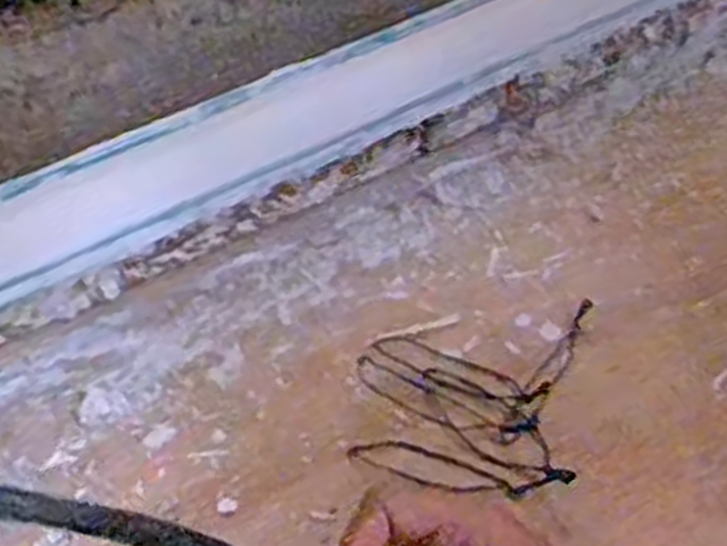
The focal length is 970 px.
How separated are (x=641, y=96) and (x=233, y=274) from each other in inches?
13.55

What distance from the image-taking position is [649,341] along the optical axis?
0.58 meters

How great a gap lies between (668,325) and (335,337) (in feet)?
0.68

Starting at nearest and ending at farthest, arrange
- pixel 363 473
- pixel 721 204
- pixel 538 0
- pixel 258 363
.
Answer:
1. pixel 363 473
2. pixel 258 363
3. pixel 721 204
4. pixel 538 0

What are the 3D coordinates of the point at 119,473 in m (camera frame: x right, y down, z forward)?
(-0.137, 0.114, 0.566)

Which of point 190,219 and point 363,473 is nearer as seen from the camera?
point 363,473

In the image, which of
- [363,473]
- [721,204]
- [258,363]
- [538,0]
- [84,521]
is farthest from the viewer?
[538,0]

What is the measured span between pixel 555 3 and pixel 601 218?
0.643ft

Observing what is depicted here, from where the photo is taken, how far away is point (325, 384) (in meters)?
0.59

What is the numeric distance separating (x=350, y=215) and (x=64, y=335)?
0.674ft

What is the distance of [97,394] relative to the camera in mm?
605

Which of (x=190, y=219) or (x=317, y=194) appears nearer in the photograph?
(x=190, y=219)

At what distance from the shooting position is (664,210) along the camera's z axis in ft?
2.20

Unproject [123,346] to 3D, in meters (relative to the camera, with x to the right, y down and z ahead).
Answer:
(-0.150, 0.046, 0.628)

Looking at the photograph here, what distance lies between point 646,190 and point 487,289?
0.15 meters

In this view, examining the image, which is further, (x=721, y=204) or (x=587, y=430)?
(x=721, y=204)

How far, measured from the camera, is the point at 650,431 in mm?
537

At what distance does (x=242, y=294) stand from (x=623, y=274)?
250 millimetres

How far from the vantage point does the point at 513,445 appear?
53.9 centimetres

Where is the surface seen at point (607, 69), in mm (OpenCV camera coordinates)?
(192, -160, 750)

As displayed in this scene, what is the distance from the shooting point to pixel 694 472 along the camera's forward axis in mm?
513

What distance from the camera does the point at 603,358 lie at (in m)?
0.57

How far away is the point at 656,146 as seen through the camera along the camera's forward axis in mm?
715
